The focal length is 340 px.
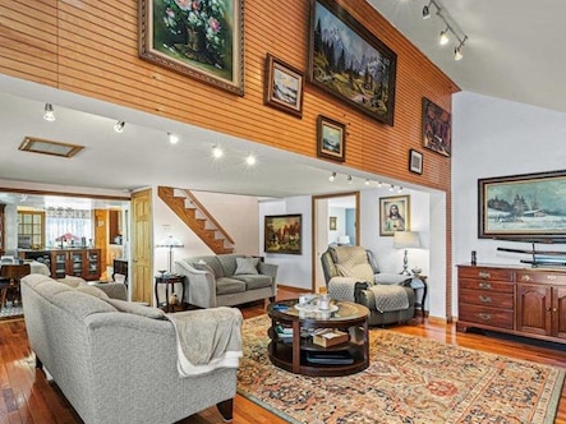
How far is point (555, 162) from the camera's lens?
4.63 metres

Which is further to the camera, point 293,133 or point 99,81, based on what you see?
point 293,133

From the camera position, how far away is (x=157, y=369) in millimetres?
1904

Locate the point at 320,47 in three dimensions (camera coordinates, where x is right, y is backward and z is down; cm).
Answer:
(29, -297, -135)

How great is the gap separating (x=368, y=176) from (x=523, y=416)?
7.96ft

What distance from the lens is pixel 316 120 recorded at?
2.99 m

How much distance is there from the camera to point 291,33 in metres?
2.78

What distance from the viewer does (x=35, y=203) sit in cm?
849

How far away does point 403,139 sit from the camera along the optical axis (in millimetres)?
4275

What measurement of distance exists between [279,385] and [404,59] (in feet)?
12.6

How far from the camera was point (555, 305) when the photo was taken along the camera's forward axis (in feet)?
13.5

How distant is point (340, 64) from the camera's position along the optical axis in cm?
322

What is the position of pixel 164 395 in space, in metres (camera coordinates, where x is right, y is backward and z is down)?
(-0.71, -1.95, 1.10)

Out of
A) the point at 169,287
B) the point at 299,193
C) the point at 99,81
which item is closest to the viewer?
the point at 99,81

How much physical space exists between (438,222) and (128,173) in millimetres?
4699

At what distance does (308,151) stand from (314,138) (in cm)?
16

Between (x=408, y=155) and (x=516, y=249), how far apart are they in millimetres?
2027

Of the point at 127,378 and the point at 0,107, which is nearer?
the point at 127,378

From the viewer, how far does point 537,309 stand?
4.21 meters

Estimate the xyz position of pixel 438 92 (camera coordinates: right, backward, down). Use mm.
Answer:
(2147, -5078, -1646)

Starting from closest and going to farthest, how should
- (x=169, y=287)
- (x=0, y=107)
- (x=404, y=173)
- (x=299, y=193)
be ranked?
(x=0, y=107) → (x=404, y=173) → (x=169, y=287) → (x=299, y=193)

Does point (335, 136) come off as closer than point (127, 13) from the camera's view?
No

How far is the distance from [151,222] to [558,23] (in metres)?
5.80
